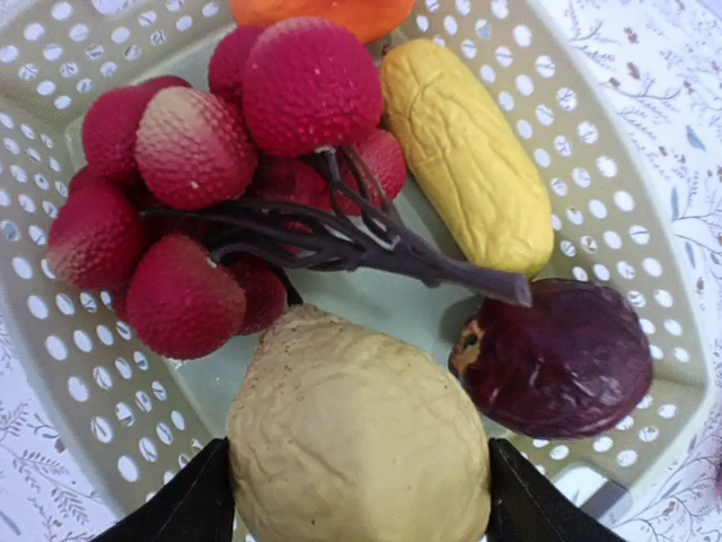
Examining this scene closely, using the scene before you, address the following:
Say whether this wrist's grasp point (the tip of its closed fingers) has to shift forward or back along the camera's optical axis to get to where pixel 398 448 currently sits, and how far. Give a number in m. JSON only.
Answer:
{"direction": "back", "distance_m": 0.021}

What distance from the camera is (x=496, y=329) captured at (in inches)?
5.24

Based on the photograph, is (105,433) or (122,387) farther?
(122,387)

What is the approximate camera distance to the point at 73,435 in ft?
0.27

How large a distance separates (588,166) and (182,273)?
150 millimetres

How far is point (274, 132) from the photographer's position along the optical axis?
0.09 m

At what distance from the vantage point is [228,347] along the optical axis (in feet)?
0.55

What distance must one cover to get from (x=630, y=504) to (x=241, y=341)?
0.588ft

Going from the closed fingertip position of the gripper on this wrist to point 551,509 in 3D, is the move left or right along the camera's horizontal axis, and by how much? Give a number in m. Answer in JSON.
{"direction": "right", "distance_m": 0.037}

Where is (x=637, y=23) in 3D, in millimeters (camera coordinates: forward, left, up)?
(219, -237, 205)

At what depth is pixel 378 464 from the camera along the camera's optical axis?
0.07 metres

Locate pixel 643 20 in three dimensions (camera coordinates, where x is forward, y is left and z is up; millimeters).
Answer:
(221, -248, 212)

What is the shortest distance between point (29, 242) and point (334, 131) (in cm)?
11.4

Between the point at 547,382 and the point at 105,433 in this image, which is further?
the point at 547,382

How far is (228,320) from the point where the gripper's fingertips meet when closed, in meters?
0.05

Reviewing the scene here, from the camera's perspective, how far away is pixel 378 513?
0.07m

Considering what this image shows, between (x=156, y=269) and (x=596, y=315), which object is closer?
(x=156, y=269)

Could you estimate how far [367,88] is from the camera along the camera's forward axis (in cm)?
9.5

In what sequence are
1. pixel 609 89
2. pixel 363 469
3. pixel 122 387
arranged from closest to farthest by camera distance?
1. pixel 363 469
2. pixel 122 387
3. pixel 609 89

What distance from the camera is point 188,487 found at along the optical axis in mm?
67

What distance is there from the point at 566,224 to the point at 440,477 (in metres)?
0.14

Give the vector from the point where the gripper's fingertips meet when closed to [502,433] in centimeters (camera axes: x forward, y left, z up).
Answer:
(8.6, -7.6, -3.6)

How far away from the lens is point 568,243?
0.548 feet

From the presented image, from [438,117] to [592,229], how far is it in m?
0.08

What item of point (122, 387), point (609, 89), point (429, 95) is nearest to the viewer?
point (122, 387)

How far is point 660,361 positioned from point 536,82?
0.446 ft

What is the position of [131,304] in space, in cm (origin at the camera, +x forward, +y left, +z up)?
(10.2, 6.8, -1.2)
